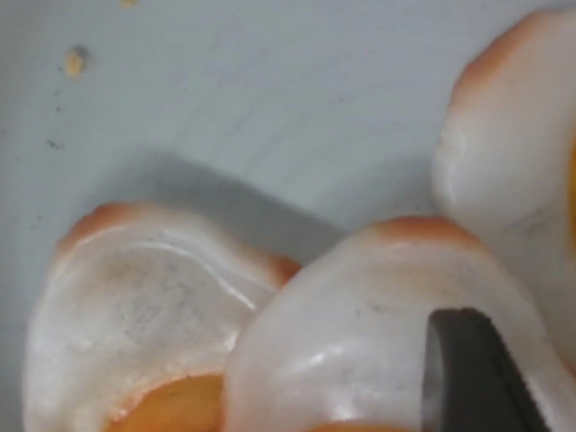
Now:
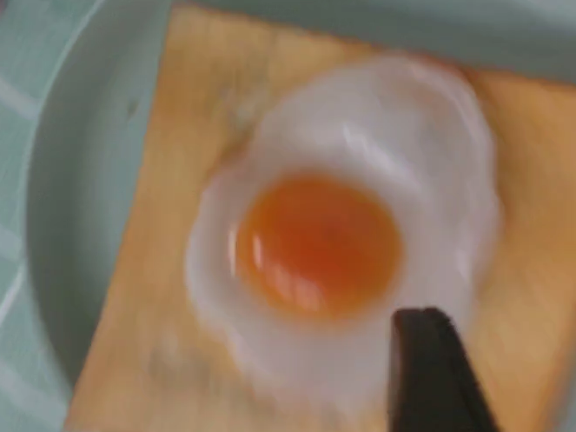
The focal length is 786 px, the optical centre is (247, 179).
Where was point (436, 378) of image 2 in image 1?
on the gripper
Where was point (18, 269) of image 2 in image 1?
out of view
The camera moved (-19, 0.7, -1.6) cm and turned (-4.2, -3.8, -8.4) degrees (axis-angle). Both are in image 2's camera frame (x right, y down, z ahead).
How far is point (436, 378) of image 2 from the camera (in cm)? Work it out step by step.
Same point in image 1: it moves with the camera, so can't triangulate
Depth by eye ≈ 9.4 cm
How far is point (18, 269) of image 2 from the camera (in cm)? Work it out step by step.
Same point in image 1: out of view, so can't triangulate
Depth by eye ≈ 26.1 cm
